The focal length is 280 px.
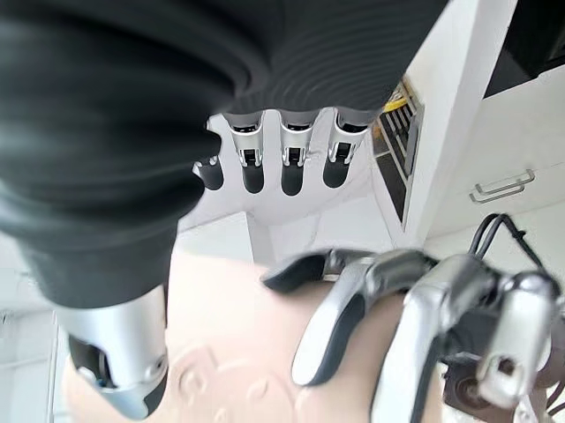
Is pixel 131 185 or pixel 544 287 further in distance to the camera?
pixel 544 287

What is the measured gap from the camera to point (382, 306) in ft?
0.361

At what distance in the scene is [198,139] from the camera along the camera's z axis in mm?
56

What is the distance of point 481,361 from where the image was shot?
129 millimetres

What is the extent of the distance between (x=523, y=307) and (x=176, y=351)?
0.141m

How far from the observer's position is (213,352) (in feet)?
0.364

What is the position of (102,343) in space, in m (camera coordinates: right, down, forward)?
(-0.040, 0.029, 0.069)

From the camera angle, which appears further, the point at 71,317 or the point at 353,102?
the point at 353,102

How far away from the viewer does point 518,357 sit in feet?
0.372

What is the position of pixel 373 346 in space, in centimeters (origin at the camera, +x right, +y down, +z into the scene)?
(4.0, 4.5, 10.5)

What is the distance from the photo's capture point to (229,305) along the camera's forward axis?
0.394 ft

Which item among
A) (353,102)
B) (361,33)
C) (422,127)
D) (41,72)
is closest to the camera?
(41,72)

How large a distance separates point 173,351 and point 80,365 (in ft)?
0.143

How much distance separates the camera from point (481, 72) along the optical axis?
11.53 inches

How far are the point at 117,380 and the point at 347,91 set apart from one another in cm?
10.3

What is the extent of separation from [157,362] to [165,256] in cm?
3.8

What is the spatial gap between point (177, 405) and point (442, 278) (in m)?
0.114

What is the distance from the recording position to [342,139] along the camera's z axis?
14.8 centimetres

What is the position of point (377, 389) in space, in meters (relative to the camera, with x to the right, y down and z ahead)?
(0.039, 0.058, 0.099)

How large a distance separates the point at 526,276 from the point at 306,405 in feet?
0.340

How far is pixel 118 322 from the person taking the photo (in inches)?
2.66

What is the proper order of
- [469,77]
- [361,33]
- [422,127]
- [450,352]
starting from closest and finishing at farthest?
[361,33]
[450,352]
[469,77]
[422,127]
